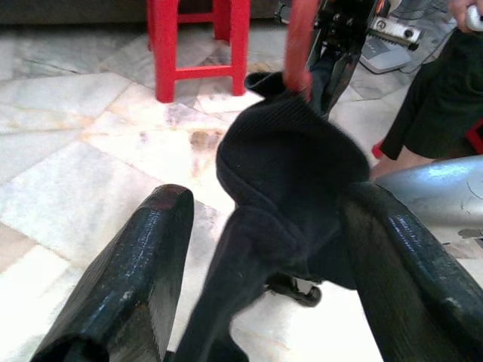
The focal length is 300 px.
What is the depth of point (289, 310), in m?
0.79
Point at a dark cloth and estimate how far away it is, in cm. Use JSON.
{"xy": [441, 107], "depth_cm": 64.0}
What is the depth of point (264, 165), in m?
0.15
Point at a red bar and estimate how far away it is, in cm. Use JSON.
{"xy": [210, 71], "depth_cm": 106.2}
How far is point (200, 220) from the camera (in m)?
0.91
